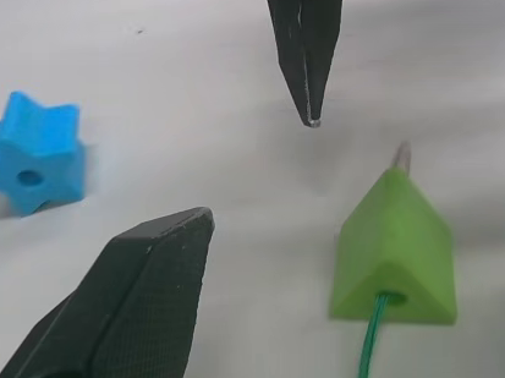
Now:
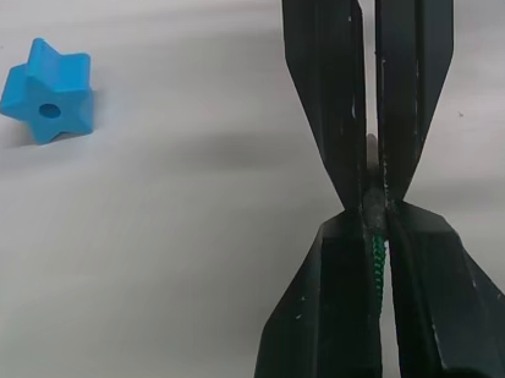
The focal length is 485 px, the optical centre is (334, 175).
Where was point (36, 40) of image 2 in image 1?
[13, 94]
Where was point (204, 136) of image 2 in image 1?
[215, 199]
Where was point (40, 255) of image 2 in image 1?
hidden
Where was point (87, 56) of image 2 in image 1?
[75, 108]
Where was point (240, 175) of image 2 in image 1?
[260, 251]
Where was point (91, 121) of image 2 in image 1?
[81, 185]
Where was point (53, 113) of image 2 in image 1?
[34, 180]
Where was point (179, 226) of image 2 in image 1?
hidden
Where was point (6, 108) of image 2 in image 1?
out of view
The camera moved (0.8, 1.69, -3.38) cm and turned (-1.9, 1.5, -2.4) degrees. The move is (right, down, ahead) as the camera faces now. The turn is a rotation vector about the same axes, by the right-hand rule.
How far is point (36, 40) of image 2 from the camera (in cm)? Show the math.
Same point in image 1: (13, 94)
Lens distortion: small
Without the rotation = (13, 94) rotated by (1.9, -1.5, 2.4) degrees = (-4, 62)
Disparity in x = -4 - 36 = -40 px
Pixels from centre = -4 - 334 = -338 px
Depth = (focal length * move right - pixels from centre * move ahead) / disparity = (485 * 0.8 - (-338) * (-3.38)) / (-40) = (388 - 1142.44) / (-40) = -754.44 / (-40) = 18.9 cm
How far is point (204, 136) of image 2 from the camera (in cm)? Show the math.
Same point in image 1: (215, 199)
Lens distortion: small
Without the rotation = (215, 199) rotated by (1.9, -1.5, 2.4) degrees = (201, 178)
Disparity in y = 178 - 136 = 42 px
Pixels from centre = 178 - 175 = 3 px
Depth = (focal length * move down - pixels from centre * move ahead) / disparity = (485 * 1.69 - 3 * (-3.38)) / 42 = (819.65 - (-10.14)) / 42 = 829.79 / 42 = 19.8 cm
